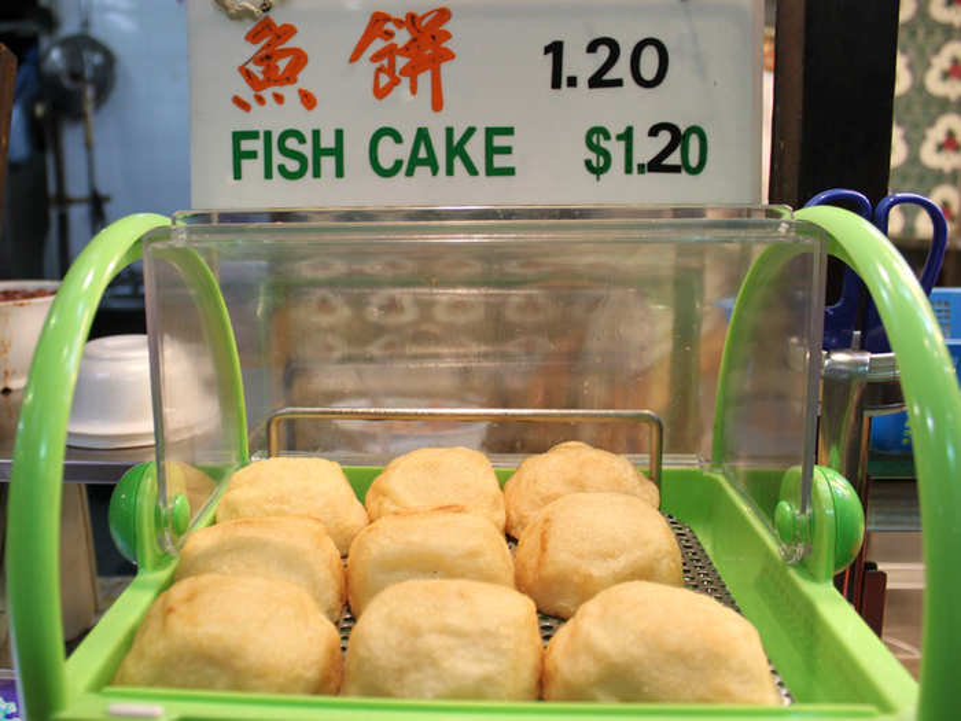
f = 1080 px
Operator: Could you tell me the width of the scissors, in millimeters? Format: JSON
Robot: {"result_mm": 73}
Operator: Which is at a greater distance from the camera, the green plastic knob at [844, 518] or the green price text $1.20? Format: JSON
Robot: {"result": "green price text $1.20"}
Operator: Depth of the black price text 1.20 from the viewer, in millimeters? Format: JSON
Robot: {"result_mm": 487}
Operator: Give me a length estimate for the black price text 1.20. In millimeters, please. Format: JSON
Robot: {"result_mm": 53}
